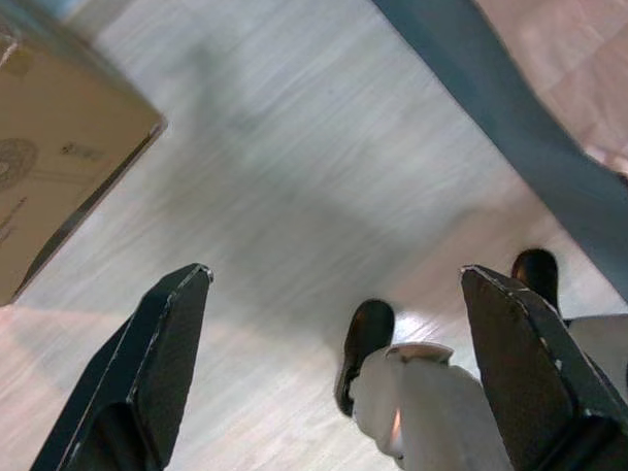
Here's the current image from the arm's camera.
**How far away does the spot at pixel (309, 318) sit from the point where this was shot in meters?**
0.671

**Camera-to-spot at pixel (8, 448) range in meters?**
0.683

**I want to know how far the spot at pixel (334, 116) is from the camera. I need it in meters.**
0.661

